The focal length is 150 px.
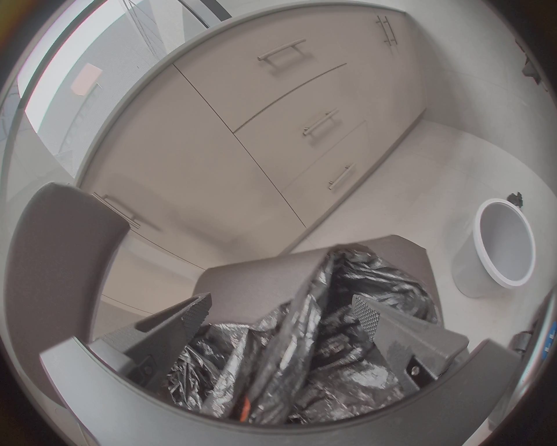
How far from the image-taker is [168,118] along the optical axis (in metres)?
0.237

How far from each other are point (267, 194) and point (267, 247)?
22.0cm

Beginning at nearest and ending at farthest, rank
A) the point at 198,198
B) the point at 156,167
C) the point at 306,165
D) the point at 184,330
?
1. the point at 184,330
2. the point at 156,167
3. the point at 198,198
4. the point at 306,165

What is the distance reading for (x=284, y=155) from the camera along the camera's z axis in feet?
1.352

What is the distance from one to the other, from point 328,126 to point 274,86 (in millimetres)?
210

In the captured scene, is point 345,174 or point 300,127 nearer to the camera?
point 300,127

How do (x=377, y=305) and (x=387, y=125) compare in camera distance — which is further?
(x=387, y=125)

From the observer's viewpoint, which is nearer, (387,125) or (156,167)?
(156,167)

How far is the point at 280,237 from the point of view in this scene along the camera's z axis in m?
0.579

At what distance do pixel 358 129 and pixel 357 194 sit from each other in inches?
12.96

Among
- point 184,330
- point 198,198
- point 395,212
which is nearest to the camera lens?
point 184,330

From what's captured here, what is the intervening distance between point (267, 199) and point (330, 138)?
292 millimetres

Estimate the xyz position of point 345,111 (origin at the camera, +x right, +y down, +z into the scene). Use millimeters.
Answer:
(226, -377, 409)

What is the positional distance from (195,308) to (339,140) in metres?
0.581

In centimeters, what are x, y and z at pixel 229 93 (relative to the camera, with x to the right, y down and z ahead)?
(-11.0, -29.4, 26.6)

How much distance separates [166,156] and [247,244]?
363mm

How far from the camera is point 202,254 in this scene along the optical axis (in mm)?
456

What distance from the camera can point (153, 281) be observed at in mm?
413

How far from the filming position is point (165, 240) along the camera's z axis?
14.70 inches

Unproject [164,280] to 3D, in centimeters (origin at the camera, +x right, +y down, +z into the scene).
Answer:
(-40.4, 20.3, 43.5)

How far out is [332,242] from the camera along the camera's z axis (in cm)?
64.8

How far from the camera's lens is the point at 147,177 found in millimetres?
277

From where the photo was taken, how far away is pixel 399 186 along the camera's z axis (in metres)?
0.594
